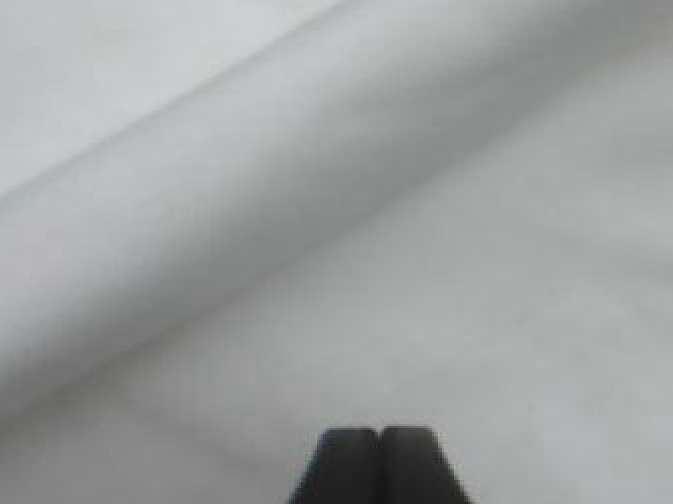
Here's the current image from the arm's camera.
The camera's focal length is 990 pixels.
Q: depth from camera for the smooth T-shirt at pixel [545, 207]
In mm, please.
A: 172 mm.
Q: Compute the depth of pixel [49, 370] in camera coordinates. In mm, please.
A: 161 mm.
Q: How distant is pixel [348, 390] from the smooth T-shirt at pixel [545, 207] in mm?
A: 47 mm.
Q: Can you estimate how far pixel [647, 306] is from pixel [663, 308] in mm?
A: 3 mm.
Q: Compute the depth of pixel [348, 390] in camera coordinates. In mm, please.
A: 166 mm.
